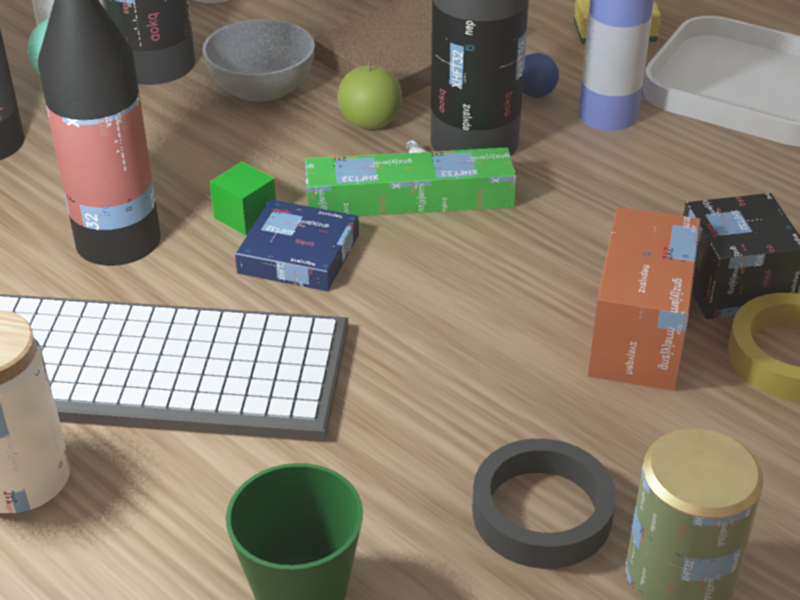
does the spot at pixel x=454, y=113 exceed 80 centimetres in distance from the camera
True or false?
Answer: True
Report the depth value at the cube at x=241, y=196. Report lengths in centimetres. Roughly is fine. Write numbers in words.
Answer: One hundred fifteen centimetres
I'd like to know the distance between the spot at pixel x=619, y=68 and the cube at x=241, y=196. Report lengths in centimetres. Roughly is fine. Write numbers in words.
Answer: Thirty-nine centimetres
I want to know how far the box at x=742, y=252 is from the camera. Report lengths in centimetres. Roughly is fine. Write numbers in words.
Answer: One hundred five centimetres
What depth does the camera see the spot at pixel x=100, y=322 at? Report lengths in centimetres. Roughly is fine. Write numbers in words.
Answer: One hundred six centimetres
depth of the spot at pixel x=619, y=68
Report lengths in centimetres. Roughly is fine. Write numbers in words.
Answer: One hundred twenty-six centimetres
